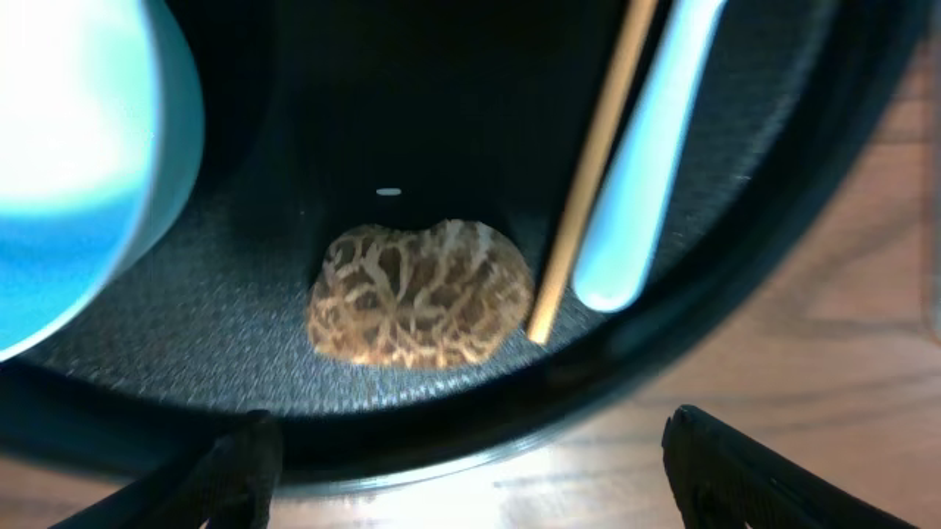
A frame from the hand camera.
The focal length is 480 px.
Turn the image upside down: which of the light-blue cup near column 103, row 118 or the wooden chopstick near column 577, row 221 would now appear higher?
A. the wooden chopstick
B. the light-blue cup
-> A.
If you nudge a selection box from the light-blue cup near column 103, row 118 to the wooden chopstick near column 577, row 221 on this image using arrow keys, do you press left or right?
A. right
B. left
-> A.
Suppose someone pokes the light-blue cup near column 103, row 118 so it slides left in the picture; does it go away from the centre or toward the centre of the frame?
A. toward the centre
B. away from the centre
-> B.
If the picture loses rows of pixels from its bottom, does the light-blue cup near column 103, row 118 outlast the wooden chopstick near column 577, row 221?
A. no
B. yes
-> B.
